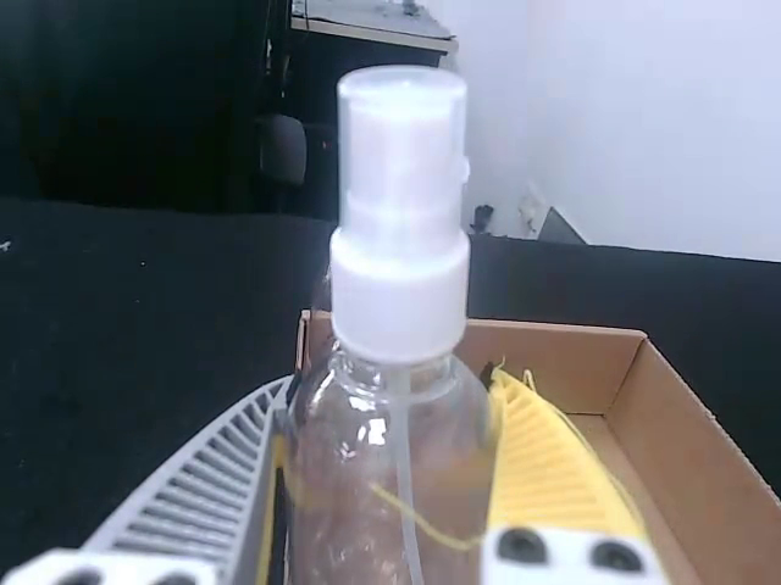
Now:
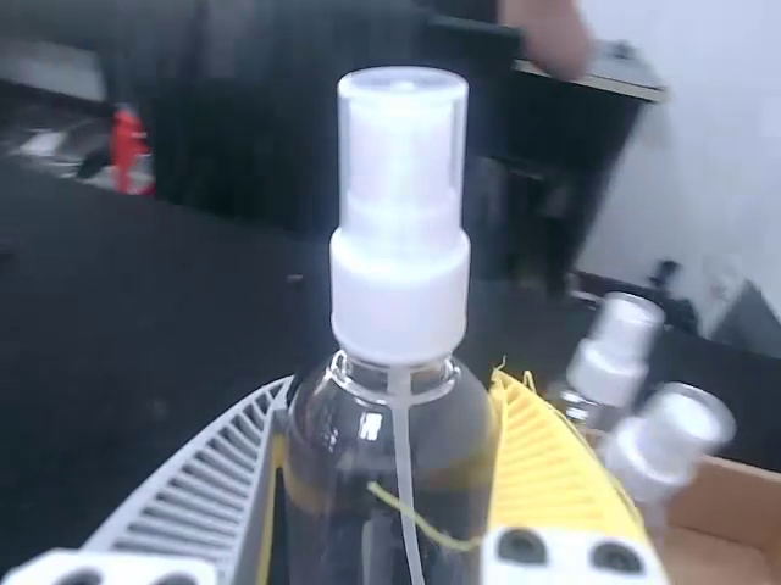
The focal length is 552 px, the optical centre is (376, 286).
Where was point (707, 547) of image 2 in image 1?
hidden
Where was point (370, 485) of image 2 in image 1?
moved
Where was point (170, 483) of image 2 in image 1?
on the gripper
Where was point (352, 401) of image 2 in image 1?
moved
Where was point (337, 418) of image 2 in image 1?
moved
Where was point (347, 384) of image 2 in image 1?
moved
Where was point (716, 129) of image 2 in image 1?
[501, 71]
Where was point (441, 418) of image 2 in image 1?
moved
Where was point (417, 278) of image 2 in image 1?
moved
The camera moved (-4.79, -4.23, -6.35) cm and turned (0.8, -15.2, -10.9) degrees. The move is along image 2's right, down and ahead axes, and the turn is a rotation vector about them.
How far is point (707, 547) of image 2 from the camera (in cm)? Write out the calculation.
Match in image 1: hidden, so can't triangulate
Estimated depth ~ 29.9 cm
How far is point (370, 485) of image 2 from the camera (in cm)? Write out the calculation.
Match in image 1: it moved, so can't triangulate
Estimated depth ~ 9.4 cm
